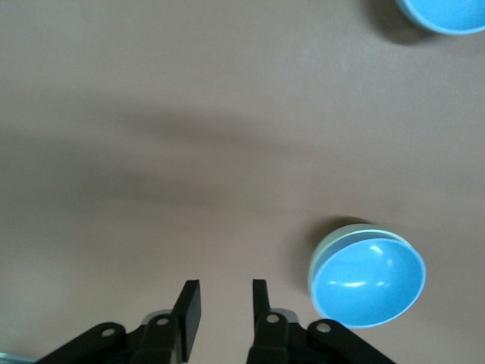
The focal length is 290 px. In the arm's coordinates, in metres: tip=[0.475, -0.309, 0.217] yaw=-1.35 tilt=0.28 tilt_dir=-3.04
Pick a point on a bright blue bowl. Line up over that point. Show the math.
Bright blue bowl: pixel (368, 281)
Where the gripper would land: (242, 171)
Gap right in the picture ≈ 0.166 m
Gap up in the picture ≈ -0.145 m
Picture right, in the arm's axes = (cos(yaw), sin(yaw)) = (cos(-1.35), sin(-1.35)) = (0.219, -0.976)
Picture up, in the arm's axes = (-sin(yaw), cos(yaw)) = (0.976, 0.219)
Move = gap right * picture right + gap up * picture up = 0.166 * (0.219, -0.976) + (-0.145) * (0.976, 0.219) = (-0.105, -0.194) m
New position = tip + move = (0.475, -0.309) + (-0.105, -0.194) = (0.370, -0.503) m
Length of the move = sqrt((-0.105)^2 + (-0.194)^2) = 0.221 m
Lined up to begin with (within 0.02 m)? 0.221 >= 0.02, so no
